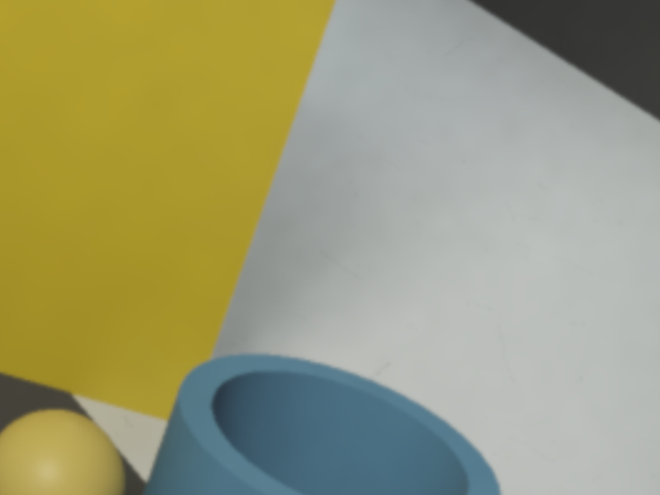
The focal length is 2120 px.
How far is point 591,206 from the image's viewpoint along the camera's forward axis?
102.3 centimetres

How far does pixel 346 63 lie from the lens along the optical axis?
110.5 centimetres

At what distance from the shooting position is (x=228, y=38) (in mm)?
636

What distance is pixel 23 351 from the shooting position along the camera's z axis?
674 millimetres
